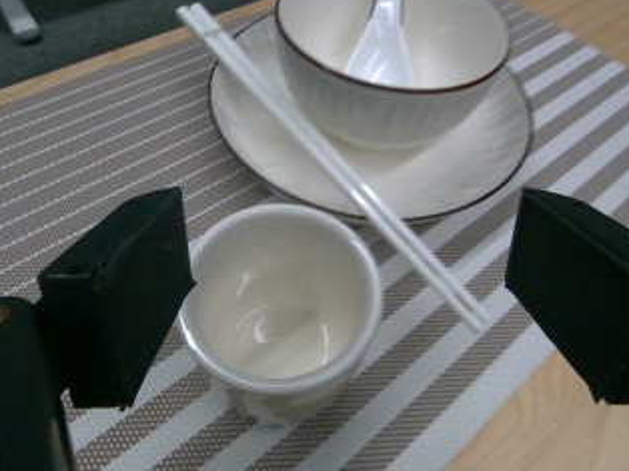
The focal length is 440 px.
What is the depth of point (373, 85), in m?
0.186
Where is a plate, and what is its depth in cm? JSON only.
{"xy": [479, 149], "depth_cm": 25.3}
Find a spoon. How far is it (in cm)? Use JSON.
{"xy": [381, 41], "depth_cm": 24.5}
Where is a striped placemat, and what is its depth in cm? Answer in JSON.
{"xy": [31, 179], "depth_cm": 23.4}
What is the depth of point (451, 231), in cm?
23.7
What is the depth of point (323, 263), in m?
0.174
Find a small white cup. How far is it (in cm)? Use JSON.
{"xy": [281, 311], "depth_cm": 20.4}
